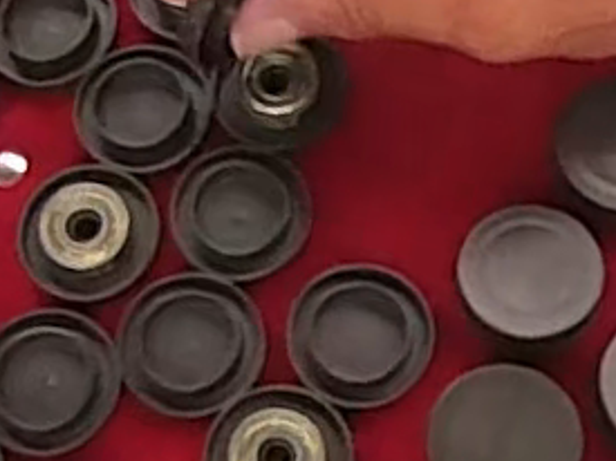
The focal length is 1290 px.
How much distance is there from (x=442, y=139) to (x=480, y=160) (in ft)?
0.035

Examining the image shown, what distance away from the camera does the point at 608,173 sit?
297 millimetres

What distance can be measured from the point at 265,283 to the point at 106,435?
50 millimetres

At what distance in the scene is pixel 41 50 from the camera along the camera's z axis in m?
0.325

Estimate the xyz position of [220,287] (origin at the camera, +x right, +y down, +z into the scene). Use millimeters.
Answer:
(-20, 13, 304)

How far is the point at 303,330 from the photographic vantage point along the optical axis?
0.300 meters

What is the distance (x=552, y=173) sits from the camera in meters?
0.296

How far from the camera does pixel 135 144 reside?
0.315 metres

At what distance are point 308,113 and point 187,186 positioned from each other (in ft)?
0.113

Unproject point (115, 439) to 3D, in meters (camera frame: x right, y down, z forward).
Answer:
(-0.044, 0.048, 0.296)

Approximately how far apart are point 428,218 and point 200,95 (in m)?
0.064

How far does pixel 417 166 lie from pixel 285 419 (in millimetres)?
68

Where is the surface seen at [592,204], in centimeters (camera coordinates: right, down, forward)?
(6.6, -0.6, 29.5)

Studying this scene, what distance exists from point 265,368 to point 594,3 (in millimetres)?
111

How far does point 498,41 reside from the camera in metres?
0.264

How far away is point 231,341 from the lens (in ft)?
0.985

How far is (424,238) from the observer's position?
0.995 ft

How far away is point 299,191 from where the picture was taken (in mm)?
311
